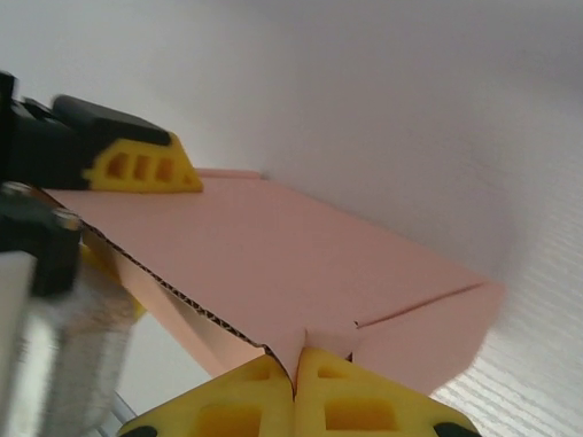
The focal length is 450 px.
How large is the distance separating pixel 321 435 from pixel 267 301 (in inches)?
1.71

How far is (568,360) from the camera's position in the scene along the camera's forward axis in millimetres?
189

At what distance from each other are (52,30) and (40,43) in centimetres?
2.0

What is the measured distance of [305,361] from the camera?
8.6cm

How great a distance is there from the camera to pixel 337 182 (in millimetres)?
243

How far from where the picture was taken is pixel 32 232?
0.324 feet

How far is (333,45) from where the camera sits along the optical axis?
23.9 centimetres

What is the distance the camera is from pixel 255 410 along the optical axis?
7.3 cm

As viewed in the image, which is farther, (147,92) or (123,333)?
(147,92)

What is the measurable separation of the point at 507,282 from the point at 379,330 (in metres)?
0.117

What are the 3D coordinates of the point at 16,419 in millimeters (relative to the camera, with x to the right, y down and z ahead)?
(-66, 49, 108)

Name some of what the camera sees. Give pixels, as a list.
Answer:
- paper box [285, 250]

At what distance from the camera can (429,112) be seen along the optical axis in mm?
213

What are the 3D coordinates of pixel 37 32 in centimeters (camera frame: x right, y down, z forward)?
(-23.3, -17.0, 40.0)

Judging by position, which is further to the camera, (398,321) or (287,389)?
(398,321)

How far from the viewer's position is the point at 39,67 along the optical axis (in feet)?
1.312

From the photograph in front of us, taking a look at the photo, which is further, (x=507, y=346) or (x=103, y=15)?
(x=103, y=15)

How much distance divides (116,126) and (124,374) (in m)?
0.260
